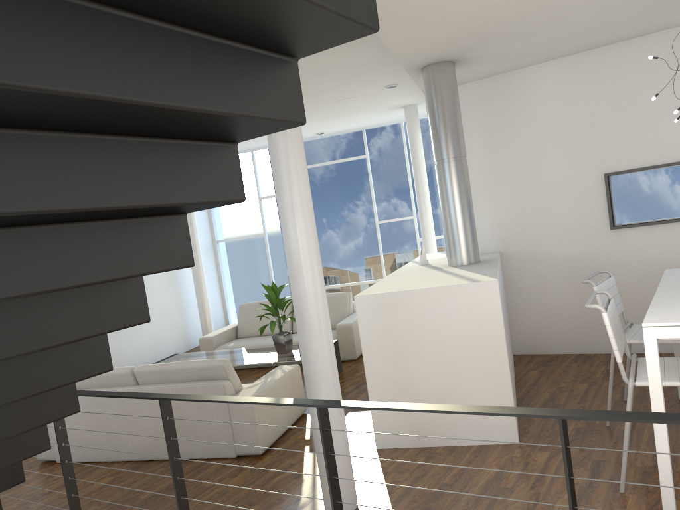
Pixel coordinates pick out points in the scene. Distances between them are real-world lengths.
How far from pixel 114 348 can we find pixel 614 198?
4.78 meters

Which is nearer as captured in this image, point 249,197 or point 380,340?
point 380,340

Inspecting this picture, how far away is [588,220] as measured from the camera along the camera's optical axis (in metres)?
4.33

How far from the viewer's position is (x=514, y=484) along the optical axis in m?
2.56

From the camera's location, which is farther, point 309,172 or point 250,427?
point 309,172

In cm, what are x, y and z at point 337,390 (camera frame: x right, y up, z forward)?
(-1, -52, 252)

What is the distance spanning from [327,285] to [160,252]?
20.2ft

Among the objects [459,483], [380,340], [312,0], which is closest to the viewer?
[312,0]

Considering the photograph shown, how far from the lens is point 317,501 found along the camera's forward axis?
268 cm

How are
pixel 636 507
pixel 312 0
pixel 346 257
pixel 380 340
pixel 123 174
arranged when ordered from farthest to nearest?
pixel 346 257 → pixel 380 340 → pixel 636 507 → pixel 123 174 → pixel 312 0

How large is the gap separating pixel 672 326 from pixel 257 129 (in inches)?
60.7

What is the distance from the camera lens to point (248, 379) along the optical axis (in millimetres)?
5259

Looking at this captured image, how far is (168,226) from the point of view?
1751mm

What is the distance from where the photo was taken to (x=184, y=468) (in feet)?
10.9

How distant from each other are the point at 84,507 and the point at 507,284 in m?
3.33

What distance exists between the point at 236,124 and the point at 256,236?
21.9 ft

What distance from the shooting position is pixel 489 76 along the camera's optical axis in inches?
178

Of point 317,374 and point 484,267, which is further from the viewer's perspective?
point 484,267

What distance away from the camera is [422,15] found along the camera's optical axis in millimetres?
2937

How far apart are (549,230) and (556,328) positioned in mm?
758

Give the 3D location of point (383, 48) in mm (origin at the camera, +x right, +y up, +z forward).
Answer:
(303, 1546, 4106)

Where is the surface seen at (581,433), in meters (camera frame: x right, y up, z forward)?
(1.23, -0.83, 3.00)

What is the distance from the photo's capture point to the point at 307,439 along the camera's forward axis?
351cm
